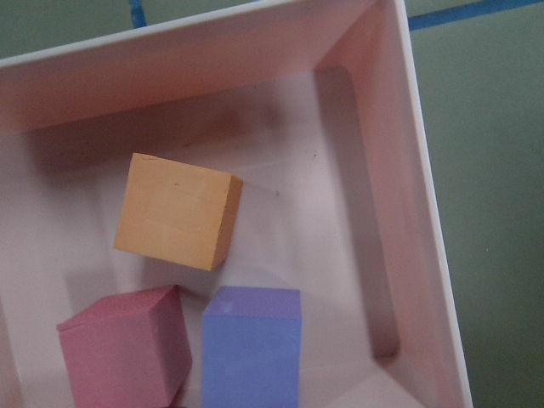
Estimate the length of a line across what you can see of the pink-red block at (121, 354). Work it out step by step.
True size: about 8.1 cm
Edges: (67, 365), (187, 341)
Size in pixels = sqrt((187 - 67)^2 + (365 - 341)^2) = 122 px
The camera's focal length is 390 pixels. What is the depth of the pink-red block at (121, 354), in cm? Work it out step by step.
Depth = focal length * true size / size in pixels = 390 * 8.1 / 122 = 25.9 cm
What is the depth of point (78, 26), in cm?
30.3
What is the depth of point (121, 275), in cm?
30.7
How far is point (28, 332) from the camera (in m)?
0.313
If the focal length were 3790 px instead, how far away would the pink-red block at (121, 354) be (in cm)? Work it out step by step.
Depth = focal length * true size / size in pixels = 3790 * 8.1 / 122 = 251.6 cm
